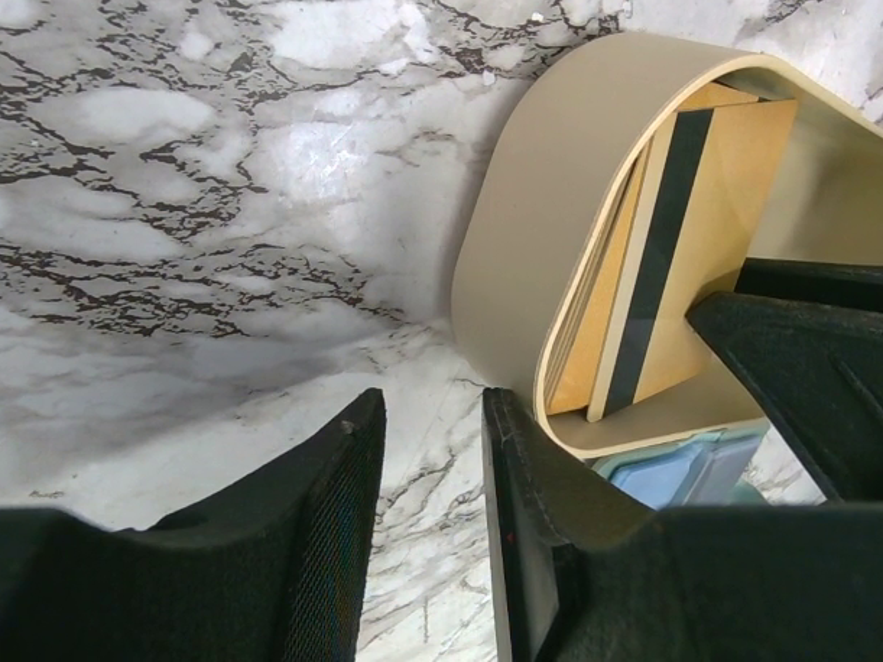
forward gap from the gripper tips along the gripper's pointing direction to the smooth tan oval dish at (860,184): 10 centimetres.
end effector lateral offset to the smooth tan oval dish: Right: 15 centimetres.
